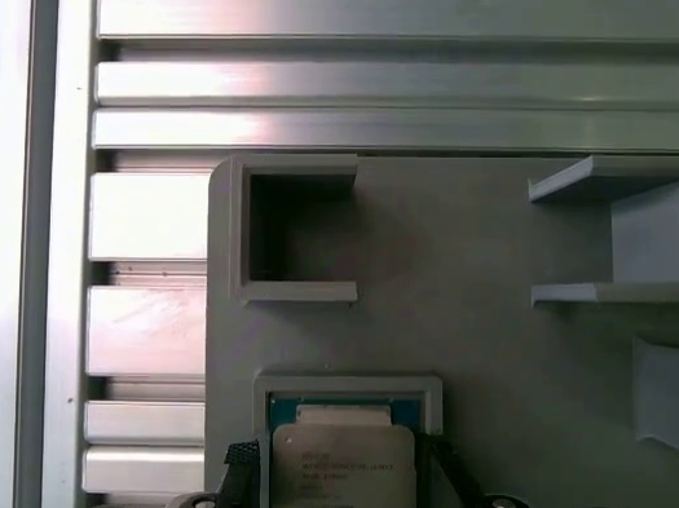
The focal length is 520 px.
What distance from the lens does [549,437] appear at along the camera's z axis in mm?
170

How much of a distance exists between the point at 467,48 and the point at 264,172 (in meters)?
0.098

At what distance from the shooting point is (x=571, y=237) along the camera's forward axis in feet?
0.573

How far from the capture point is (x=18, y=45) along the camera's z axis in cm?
17.7

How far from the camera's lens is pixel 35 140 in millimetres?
177

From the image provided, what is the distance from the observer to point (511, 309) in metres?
0.172

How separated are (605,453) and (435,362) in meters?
0.063

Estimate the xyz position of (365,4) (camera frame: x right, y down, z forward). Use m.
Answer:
(0.009, -0.089, 0.184)

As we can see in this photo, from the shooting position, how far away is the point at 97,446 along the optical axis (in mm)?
171

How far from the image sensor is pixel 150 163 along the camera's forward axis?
7.11 inches

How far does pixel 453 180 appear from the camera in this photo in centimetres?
17.5

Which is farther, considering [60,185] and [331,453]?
[60,185]

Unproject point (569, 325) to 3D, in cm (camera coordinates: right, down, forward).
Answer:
(7.6, 2.4, 17.3)

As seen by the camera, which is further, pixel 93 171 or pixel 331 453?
pixel 93 171

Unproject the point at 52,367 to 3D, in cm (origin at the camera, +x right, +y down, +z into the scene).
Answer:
(-10.0, 4.0, 17.1)

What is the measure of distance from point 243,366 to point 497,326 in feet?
0.277

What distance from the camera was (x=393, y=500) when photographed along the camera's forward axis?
0.150 meters

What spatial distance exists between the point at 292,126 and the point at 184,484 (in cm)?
12.9

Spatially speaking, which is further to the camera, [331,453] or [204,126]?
[204,126]

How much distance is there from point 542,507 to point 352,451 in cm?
7.0

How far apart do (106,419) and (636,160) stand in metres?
0.181
